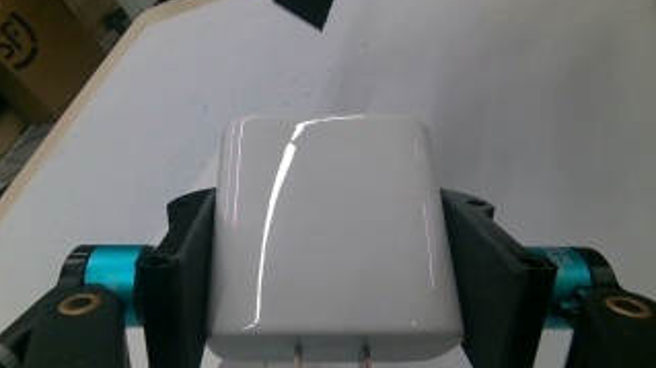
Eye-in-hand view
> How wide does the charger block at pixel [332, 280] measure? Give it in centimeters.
About 5.0 cm
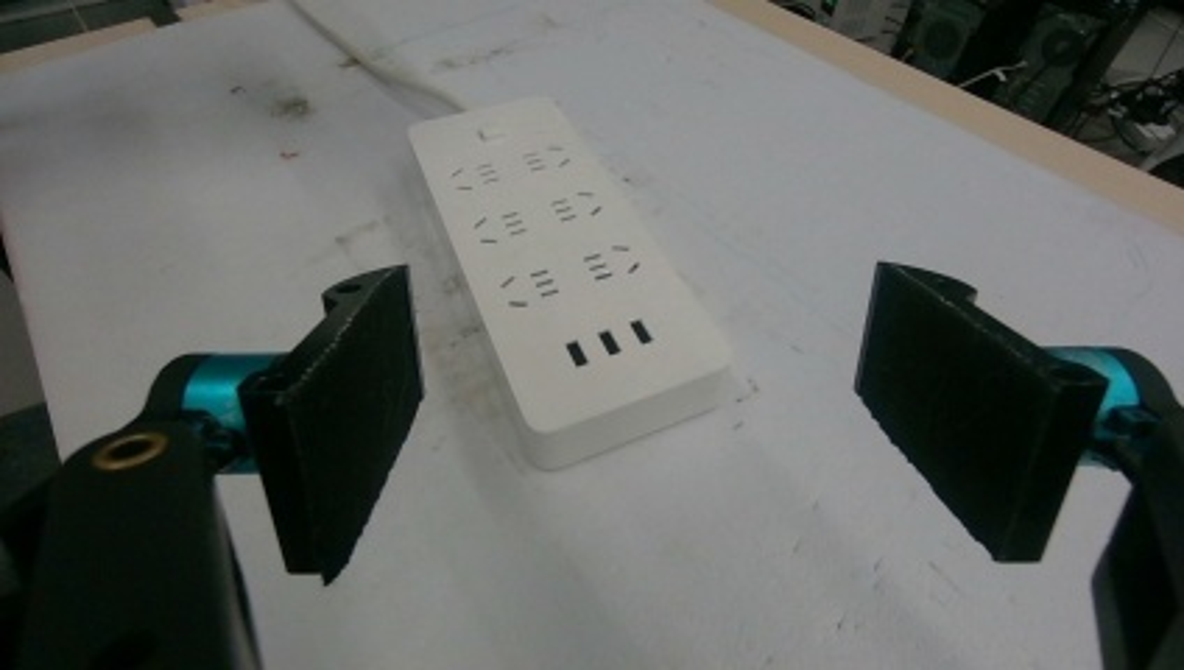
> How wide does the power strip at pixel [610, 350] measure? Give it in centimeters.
About 8.4 cm
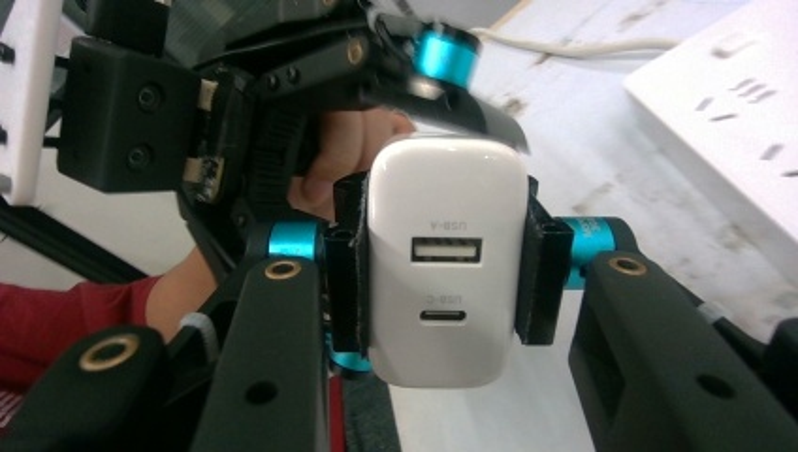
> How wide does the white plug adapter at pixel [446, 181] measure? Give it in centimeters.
About 3.2 cm
